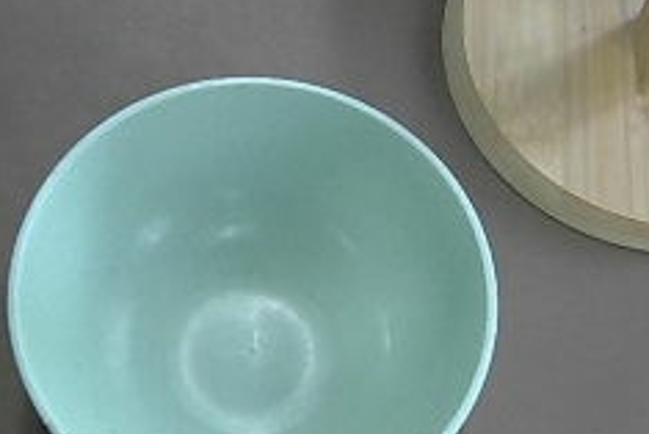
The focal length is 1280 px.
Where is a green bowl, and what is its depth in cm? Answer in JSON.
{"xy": [252, 272], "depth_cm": 39.6}
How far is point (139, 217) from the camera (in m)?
0.380
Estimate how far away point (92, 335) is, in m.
0.373
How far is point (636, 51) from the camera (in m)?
0.433
